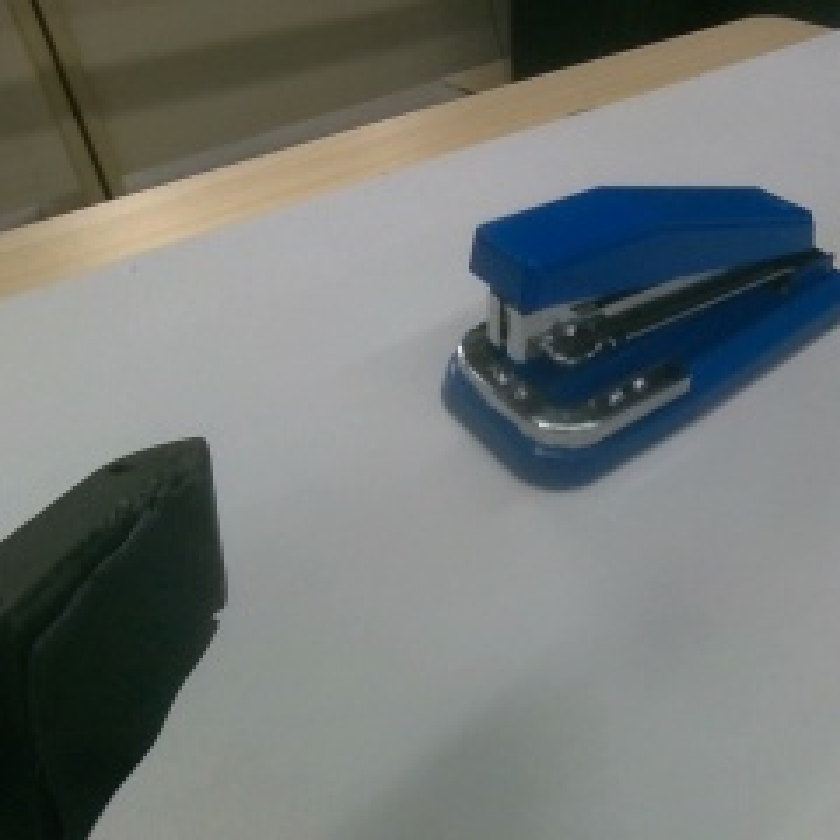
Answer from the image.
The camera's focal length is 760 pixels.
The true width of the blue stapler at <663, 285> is 6.7 centimeters.
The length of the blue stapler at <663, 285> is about 11.5 centimeters.
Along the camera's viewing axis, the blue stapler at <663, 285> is 20.9 centimeters out.
